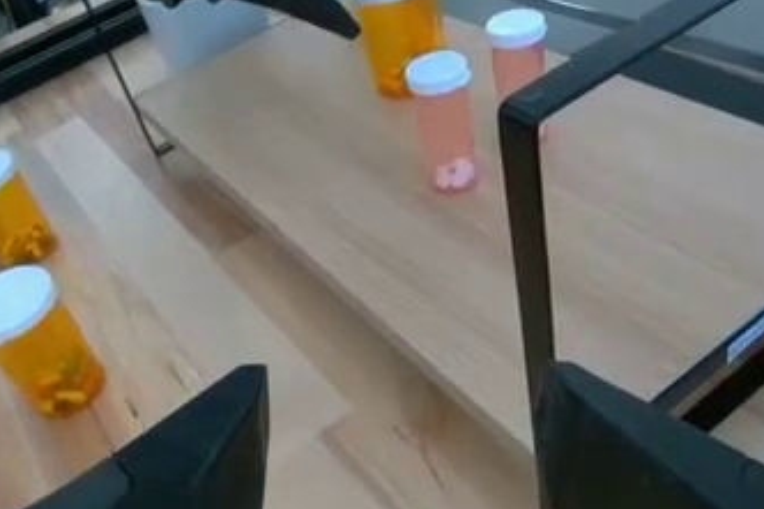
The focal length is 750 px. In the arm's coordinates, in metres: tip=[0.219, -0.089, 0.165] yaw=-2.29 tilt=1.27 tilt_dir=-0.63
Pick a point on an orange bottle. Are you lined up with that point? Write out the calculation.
Orange bottle: pixel (396, 21)
Going straight down, the gripper lands: below the image
Gap right in the image: about 0.003 m
Gap up in the image: about 0.324 m
Image right, in the arm's axes = (cos(yaw), sin(yaw)) = (cos(-2.29), sin(-2.29)) = (-0.659, -0.752)
Image up, in the arm's axes = (-sin(yaw), cos(yaw)) = (0.752, -0.659)
Move = gap right * image right + gap up * image up = 0.003 * (-0.659, -0.752) + 0.324 * (0.752, -0.659) = (0.242, -0.216) m
New position = tip + move = (0.219, -0.089) + (0.242, -0.216) = (0.461, -0.305) m
Length of the move = sqrt(0.242^2 + (-0.216)^2) = 0.324 m
Lined up (within 0.02 m)? 0.324 >= 0.02, so no
